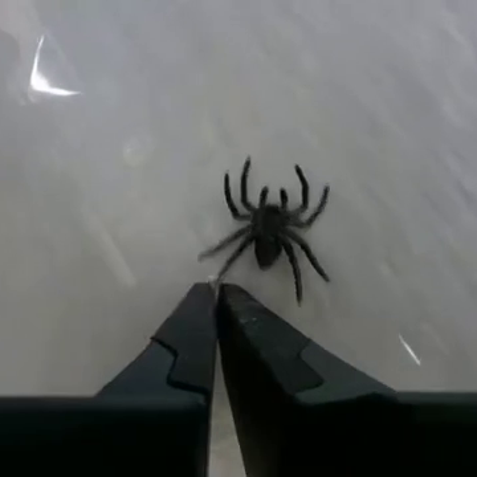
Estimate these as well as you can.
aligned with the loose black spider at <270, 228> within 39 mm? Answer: yes
